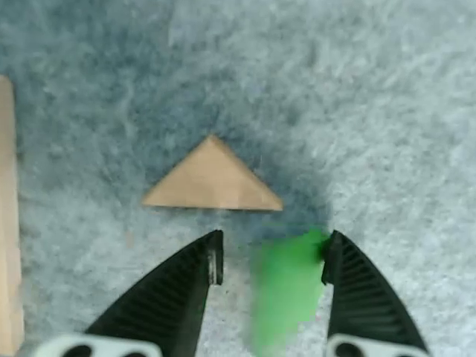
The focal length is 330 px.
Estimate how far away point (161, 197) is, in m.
0.11
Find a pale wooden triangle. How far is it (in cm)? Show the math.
Position in the image: (213, 182)
Opposite edges: (212, 208), (215, 137)
Size in pixels = sqrt((215 - 212)^2 + (208 - 137)^2) = 71 px
Actual size: about 2.4 cm
Distance from the camera = focal length * actual size / size in pixels = 330 * 2.4 / 71 = 11.2 cm
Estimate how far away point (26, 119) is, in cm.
11.0
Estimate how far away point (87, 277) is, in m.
0.14
